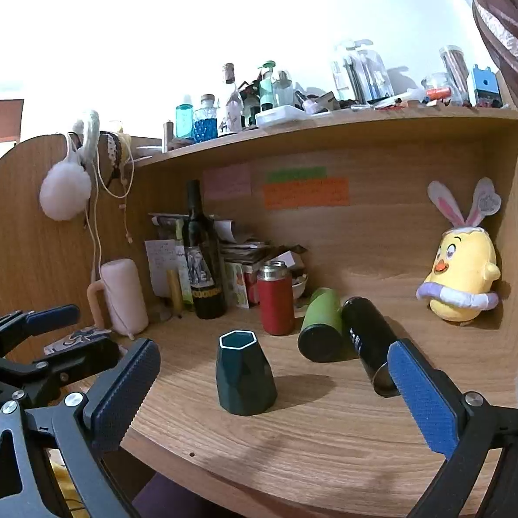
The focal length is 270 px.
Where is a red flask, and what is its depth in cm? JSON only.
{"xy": [274, 282], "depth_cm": 45.6}
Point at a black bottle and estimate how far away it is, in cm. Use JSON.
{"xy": [199, 233], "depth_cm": 53.4}
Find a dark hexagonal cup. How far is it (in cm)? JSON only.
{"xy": [243, 371], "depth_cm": 28.1}
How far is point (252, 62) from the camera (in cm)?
57.6
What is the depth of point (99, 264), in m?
0.462
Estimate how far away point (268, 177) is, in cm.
63.7
